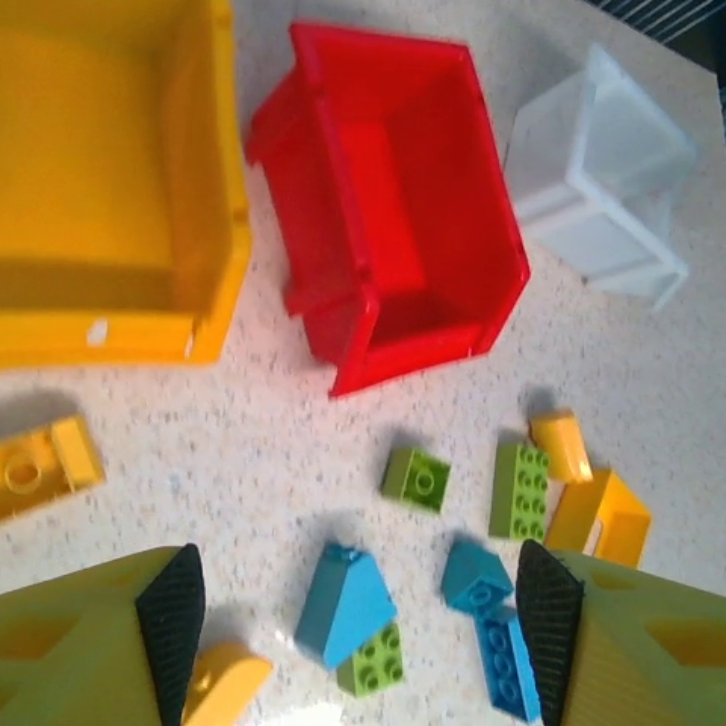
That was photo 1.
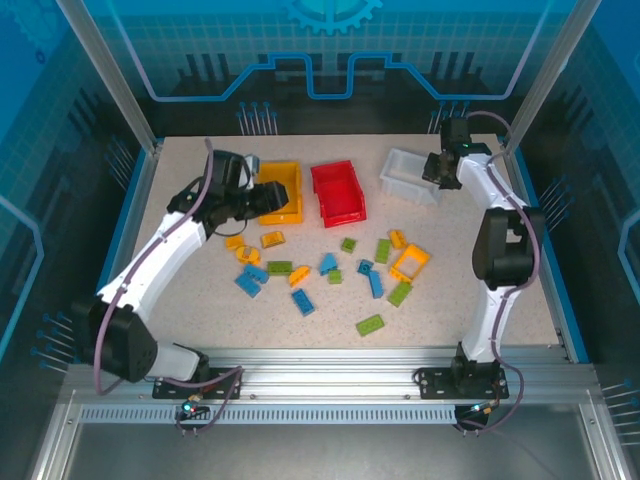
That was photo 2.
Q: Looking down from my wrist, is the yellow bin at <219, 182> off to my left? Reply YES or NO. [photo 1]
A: YES.
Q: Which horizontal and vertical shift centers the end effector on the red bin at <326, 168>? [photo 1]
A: 18 millimetres to the left, 29 millimetres up.
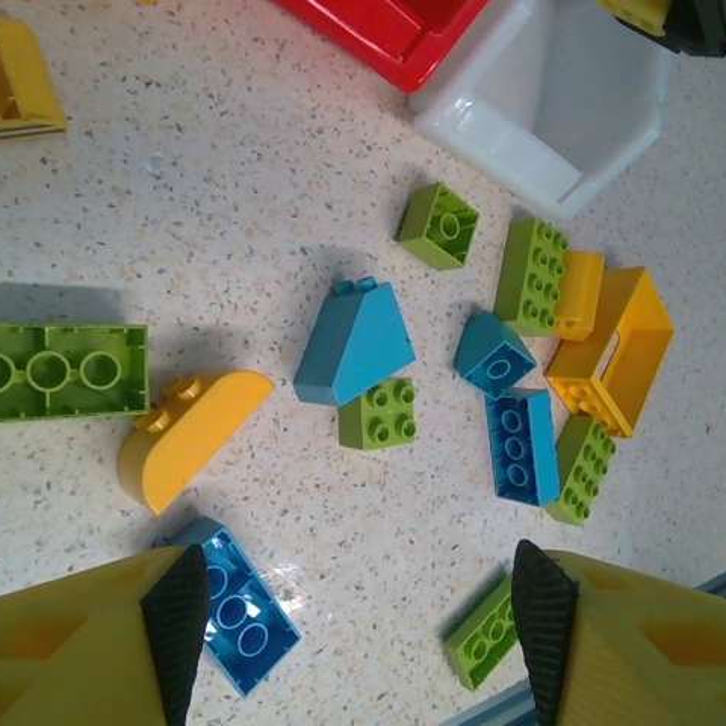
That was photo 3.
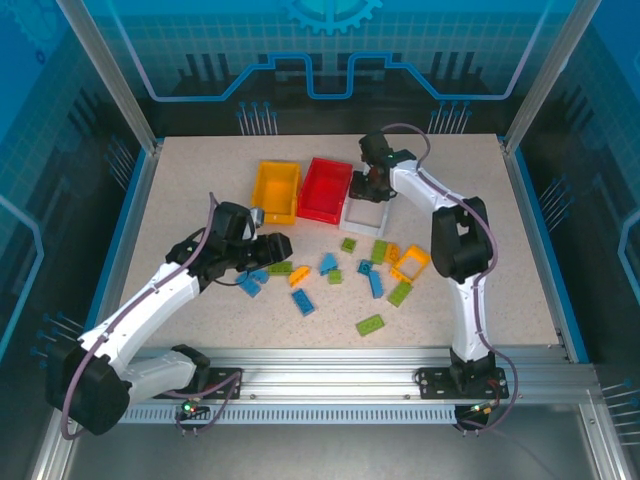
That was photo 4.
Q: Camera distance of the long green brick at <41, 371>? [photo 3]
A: 191 millimetres.
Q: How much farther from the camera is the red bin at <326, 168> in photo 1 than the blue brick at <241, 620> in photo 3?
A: 43 millimetres.
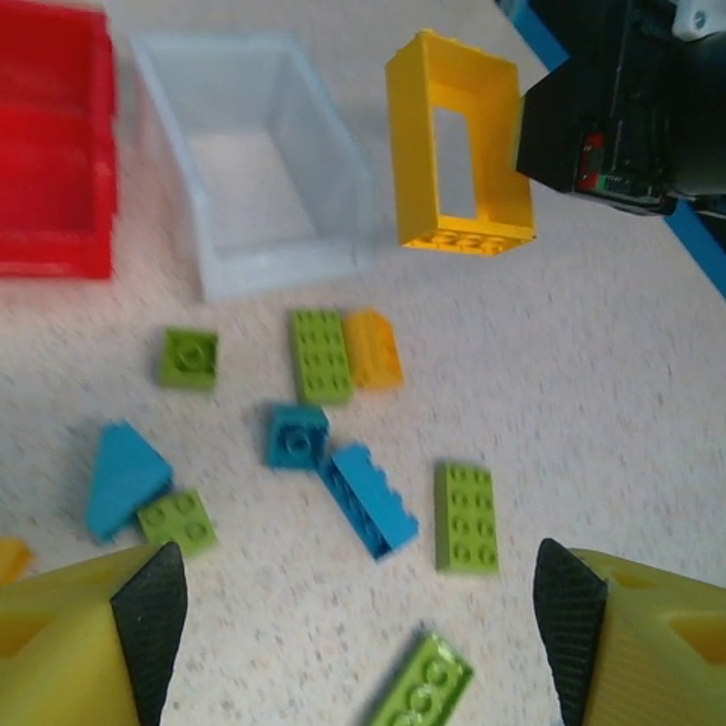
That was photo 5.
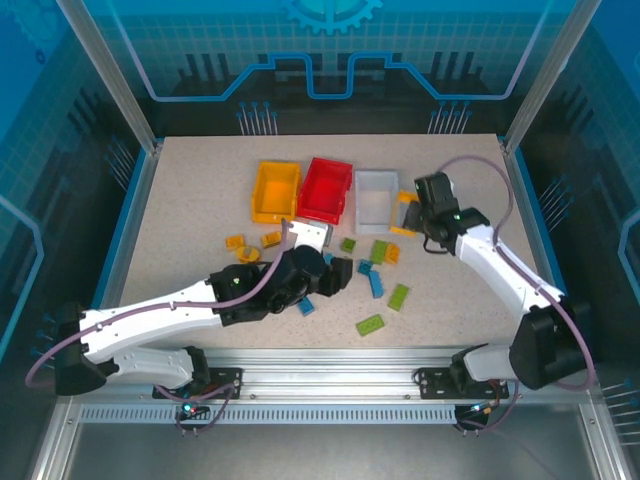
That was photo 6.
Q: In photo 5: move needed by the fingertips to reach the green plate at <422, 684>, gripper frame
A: 33 millimetres to the right, 220 millimetres down, 131 millimetres forward.
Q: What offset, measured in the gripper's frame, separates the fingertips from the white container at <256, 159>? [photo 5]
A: 87 millimetres to the left, 4 millimetres up, 420 millimetres forward.
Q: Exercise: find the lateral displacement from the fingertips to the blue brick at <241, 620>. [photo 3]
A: 47 millimetres to the left.
